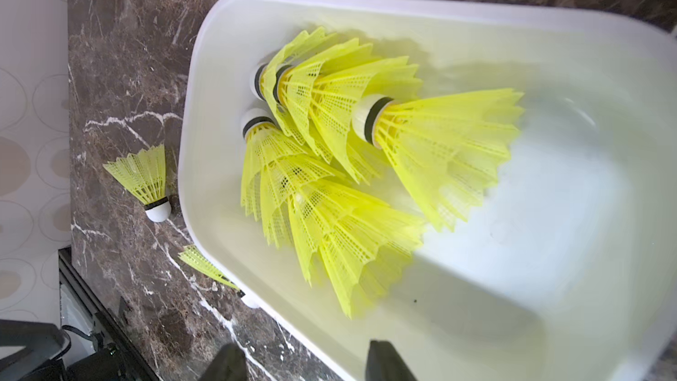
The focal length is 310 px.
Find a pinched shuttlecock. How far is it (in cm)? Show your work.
Pixel: (139, 170)
Edge pixels: (132, 154), (157, 221)
Size in the image = sqrt((157 - 132)**2 + (221 - 154)**2) = 72 px
Real size ~ 7.6 cm
Depth = focal length * real size / size in the image = 310 * 7.6 / 72 = 32.7 cm
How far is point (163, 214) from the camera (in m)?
0.35
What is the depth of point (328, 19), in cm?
15.5
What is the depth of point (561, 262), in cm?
14.8
